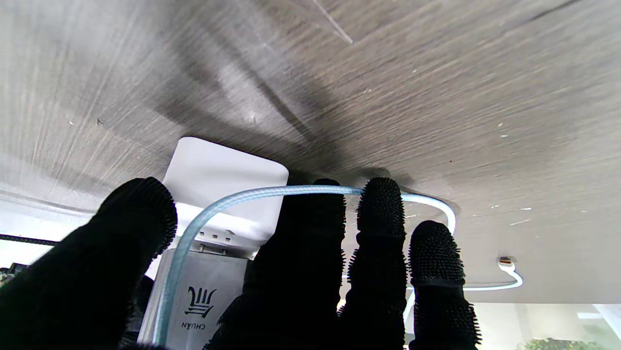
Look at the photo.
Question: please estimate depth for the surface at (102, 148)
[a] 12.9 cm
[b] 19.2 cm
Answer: a

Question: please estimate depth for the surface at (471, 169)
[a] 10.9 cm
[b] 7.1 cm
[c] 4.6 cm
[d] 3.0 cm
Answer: a

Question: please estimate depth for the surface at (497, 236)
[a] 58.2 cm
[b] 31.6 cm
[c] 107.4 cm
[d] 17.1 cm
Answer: d

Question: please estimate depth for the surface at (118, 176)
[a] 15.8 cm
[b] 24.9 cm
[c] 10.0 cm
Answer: a

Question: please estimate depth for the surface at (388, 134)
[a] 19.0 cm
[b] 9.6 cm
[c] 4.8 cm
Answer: b

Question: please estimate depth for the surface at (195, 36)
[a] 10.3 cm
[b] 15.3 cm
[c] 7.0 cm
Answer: c

